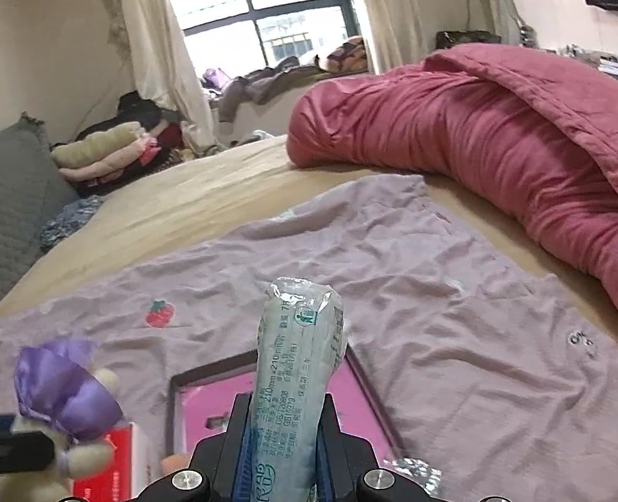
In this photo, of the tissue pack at pixel <294, 378> and the spot at <581, 469>, the more distant one is the spot at <581, 469>.
In this photo, of the spot at <42, 27> and the spot at <382, 323>, the more distant one is the spot at <42, 27>.
In this photo, of the spot at <175, 40> and the spot at <128, 246>, the more distant one is the spot at <175, 40>.
In this photo, of the spot at <57, 249> and the spot at <260, 44>, the more distant one is the spot at <260, 44>.
The distance of the spot at <581, 469> from the spot at <260, 44> is about 387 cm.
